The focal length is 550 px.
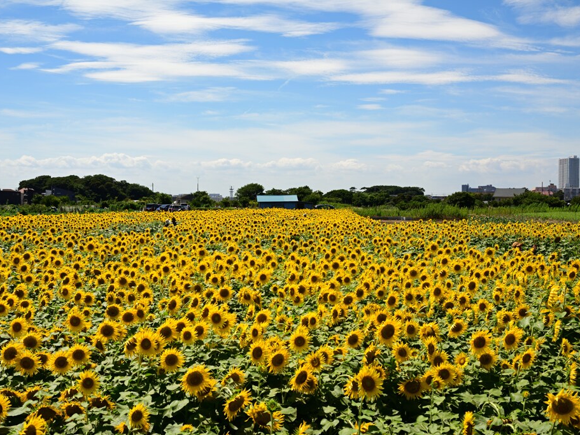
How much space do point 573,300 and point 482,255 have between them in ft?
10.7

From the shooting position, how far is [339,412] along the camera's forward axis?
4736mm

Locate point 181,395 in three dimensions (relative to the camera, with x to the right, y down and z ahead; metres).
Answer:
(-0.92, 1.52, 4.68)

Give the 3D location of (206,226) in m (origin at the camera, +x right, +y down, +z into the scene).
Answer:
(-2.93, 0.32, 19.27)

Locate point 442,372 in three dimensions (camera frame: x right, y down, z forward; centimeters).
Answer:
(134, 136, 486)

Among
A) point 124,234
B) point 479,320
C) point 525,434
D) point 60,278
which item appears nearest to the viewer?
point 525,434

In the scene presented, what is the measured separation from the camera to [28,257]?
9.68 m

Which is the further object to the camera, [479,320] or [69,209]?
[69,209]

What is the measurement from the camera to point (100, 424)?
13.9 feet

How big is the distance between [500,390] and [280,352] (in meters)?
2.09

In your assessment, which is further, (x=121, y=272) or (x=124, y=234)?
(x=124, y=234)

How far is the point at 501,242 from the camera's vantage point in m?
19.4

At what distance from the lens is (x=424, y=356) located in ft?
17.7

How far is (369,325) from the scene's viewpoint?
562 cm

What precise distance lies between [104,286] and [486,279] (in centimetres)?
569

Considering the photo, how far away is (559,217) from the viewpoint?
39113 mm

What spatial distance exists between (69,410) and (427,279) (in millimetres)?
5087

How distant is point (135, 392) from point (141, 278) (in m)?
3.23

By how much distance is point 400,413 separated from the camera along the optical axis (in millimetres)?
5033

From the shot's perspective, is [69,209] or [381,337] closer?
[381,337]

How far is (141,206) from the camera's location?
219 feet

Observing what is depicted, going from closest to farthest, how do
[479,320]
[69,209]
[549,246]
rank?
[479,320] → [549,246] → [69,209]

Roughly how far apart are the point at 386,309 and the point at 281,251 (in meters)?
6.72
